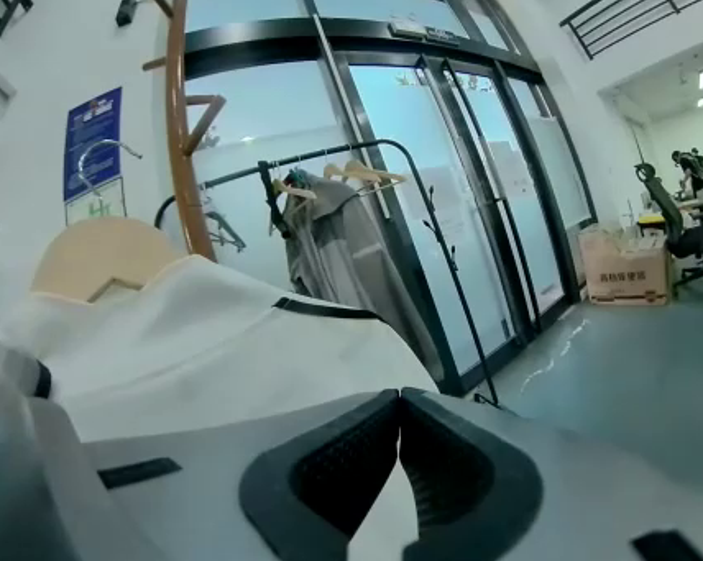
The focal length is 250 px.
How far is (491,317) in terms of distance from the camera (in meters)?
1.550

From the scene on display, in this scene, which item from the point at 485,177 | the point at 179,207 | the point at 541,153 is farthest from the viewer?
the point at 541,153

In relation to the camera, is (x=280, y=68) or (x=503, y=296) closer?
(x=280, y=68)

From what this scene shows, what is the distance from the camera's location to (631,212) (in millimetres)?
1459

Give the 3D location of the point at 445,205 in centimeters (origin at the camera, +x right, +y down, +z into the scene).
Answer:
(59.4, -48.1, 145.4)

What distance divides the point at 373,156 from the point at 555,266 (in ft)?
6.121

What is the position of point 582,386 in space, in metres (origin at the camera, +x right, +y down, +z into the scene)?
(1.260, 0.639, 0.967)

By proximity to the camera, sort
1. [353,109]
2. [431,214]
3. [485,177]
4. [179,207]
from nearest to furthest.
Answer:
[179,207], [431,214], [353,109], [485,177]

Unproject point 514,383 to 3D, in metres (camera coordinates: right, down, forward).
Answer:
(1.010, 0.682, 1.302)

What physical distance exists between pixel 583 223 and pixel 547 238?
0.828m

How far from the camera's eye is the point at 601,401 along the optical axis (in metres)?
0.805

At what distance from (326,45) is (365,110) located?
0.501 meters

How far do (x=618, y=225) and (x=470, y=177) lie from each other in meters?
1.765

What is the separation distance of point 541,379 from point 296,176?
1.710 m

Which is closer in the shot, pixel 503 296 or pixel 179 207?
pixel 179 207

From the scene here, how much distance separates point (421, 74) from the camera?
1434mm

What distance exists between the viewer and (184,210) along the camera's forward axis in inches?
11.82

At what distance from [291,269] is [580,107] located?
3230 millimetres

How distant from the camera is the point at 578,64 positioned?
5.521 ft

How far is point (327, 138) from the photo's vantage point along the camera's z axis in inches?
51.78

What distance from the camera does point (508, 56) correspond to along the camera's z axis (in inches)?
63.02

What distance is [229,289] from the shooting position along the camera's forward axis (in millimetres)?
179

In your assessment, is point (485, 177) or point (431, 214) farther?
point (485, 177)
